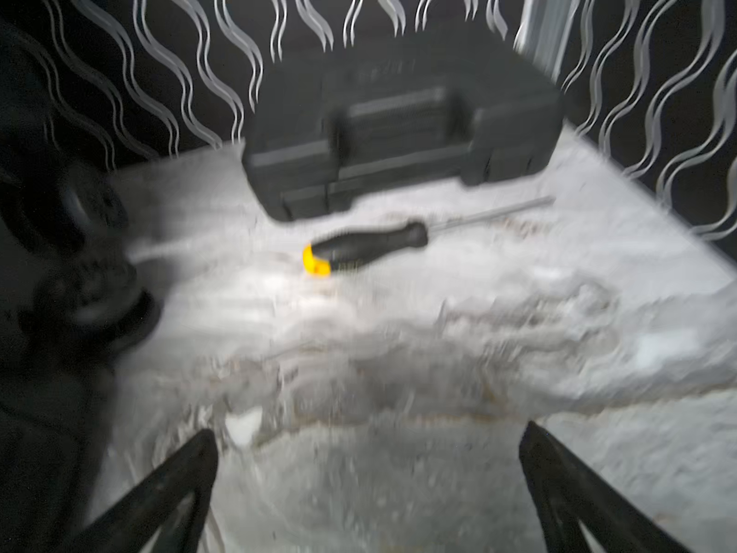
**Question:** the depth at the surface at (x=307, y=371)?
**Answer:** 0.184 m

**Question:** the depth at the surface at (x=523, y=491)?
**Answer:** 0.134 m

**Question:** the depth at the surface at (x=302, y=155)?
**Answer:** 0.220 m

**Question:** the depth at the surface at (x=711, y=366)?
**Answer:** 0.150 m

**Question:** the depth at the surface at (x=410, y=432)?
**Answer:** 0.155 m

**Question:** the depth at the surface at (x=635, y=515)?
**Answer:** 0.061 m

